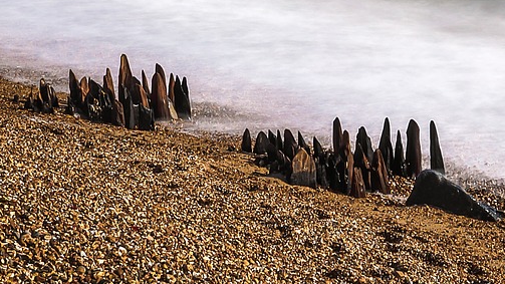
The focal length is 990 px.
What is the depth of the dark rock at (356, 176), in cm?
803.9
